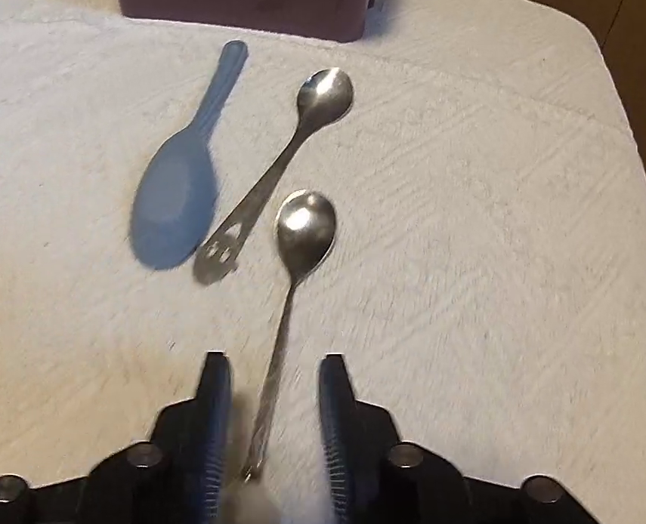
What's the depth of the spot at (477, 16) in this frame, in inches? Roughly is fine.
roughly 12 inches
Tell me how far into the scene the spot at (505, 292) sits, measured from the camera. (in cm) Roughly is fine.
roughly 18 centimeters
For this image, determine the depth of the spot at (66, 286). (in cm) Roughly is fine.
roughly 17 centimeters
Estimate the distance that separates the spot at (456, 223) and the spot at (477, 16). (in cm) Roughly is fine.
roughly 21 centimeters
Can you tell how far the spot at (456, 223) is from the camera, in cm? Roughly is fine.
roughly 20 centimeters
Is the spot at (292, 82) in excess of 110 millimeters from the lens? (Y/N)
Y
